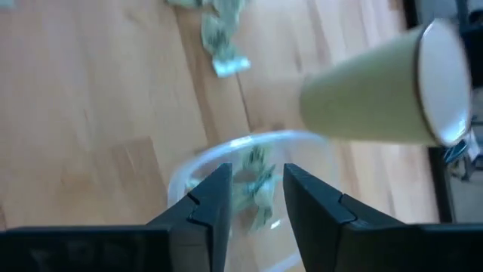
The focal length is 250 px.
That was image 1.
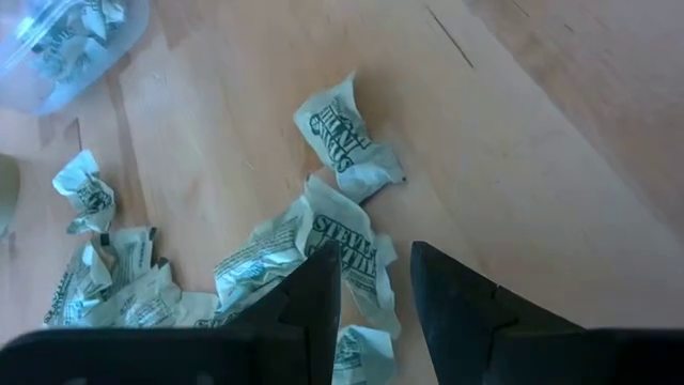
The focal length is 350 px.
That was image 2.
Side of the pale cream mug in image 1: right.
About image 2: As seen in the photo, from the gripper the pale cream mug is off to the left.
